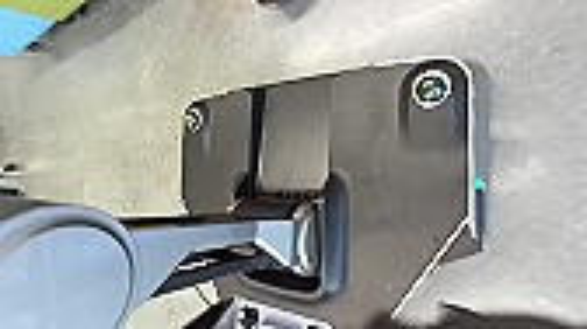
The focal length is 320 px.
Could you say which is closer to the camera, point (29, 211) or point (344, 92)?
point (29, 211)

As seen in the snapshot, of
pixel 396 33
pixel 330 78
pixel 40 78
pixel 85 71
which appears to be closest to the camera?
pixel 330 78

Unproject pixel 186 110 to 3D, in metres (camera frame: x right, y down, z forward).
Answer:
(-0.261, -0.133, 0.779)

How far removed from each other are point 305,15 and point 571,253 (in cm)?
82.1

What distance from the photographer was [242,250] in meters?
0.518

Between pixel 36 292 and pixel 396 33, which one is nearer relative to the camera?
pixel 36 292

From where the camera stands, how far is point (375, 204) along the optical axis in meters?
0.520

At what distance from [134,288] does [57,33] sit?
195.1 cm

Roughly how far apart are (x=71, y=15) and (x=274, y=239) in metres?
1.741

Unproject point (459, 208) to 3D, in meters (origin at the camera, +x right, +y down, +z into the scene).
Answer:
(0.242, 0.064, 0.460)

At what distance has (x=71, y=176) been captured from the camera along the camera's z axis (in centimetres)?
171.9

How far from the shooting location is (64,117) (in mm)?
1702

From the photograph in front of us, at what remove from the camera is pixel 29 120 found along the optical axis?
1.954m

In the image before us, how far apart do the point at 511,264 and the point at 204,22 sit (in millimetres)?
1123

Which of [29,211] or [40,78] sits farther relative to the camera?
[40,78]

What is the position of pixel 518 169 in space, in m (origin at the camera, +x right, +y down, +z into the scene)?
(0.466, 0.011, 0.651)

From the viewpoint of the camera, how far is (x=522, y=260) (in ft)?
2.173

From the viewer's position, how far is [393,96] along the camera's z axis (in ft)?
1.698

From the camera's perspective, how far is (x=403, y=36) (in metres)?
0.754

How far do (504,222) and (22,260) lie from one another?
78.1 cm

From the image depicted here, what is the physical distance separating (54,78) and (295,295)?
1891mm

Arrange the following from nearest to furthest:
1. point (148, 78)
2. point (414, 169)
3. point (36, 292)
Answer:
point (36, 292) < point (414, 169) < point (148, 78)

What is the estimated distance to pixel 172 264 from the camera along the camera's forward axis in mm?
311
